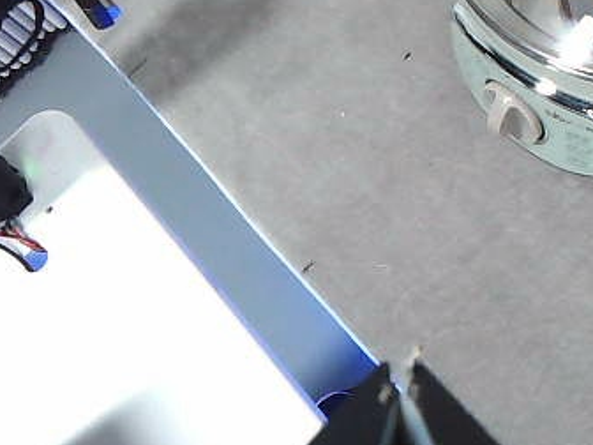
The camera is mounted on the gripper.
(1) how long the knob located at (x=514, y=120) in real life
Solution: 35 mm
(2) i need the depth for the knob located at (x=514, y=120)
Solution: 393 mm
